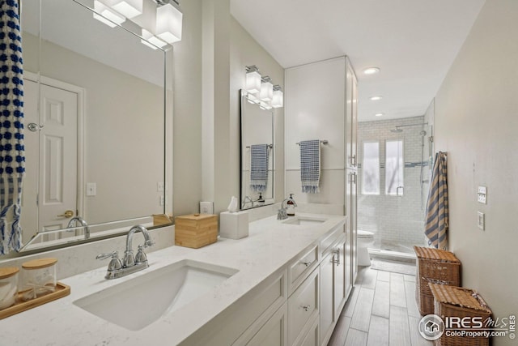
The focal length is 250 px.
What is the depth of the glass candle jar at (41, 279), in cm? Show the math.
Edges: (39, 258), (38, 297)
Actual size: about 11.9 cm
Size in the image = sqrt((39 - 38)^2 + (297 - 258)^2) = 39 px
Distance from the camera = focal length * actual size / size in the image = 250 * 11.9 / 39 = 76.3 cm
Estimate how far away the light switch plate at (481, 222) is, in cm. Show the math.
Edges: (480, 211), (481, 229)
Actual size: about 12.8 cm
Size in the image = sqrt((481 - 480)^2 + (229 - 211)^2) = 18 px
Distance from the camera = focal length * actual size / size in the image = 250 * 12.8 / 18 = 177.8 cm
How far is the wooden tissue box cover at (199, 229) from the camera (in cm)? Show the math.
Edges: (174, 231), (218, 231)
Actual size: about 24.3 cm
Size in the image = 218 - 174 = 44 px
Distance from the camera = focal length * actual size / size in the image = 250 * 24.3 / 44 = 138.1 cm
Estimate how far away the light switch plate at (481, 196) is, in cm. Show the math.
Edges: (481, 186), (481, 203)
Actual size: about 12.6 cm
Size in the image = 203 - 186 = 17 px
Distance from the camera = focal length * actual size / size in the image = 250 * 12.6 / 17 = 185.3 cm
